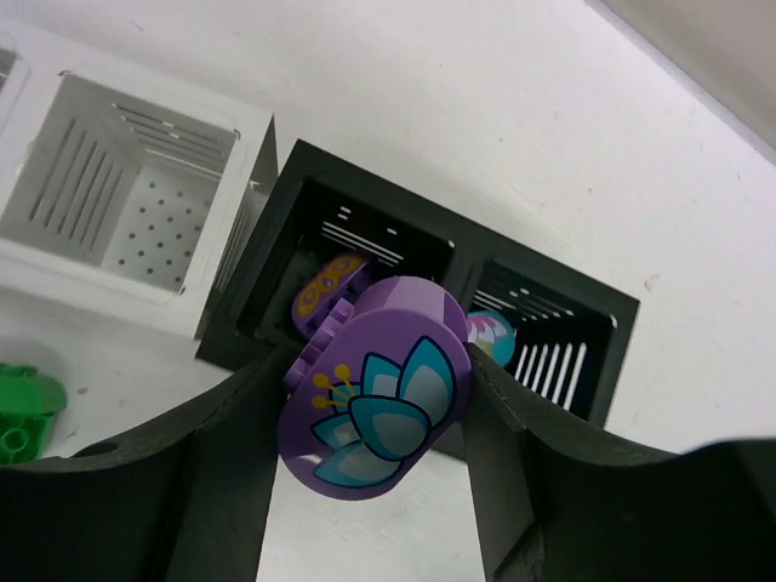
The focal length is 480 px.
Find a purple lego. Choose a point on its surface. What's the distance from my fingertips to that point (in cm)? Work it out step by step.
Where the fingertips would meet: at (373, 356), depth ≈ 14.9 cm
Purple lego: at (378, 382), depth ≈ 12.4 cm
Ahead = object depth − fingertip depth = 12.4 − 14.9 = -2.5 cm
Right of the fingertips ≈ 0.2 cm
Down from the fingertips ≈ 0.4 cm
Distance = √(ahead² + right² + down²) = √((-2.5)² + 0.2² + 0.4²) = 2.5 cm
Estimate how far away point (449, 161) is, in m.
0.373
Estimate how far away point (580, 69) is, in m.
0.411
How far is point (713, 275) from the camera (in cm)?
41.4
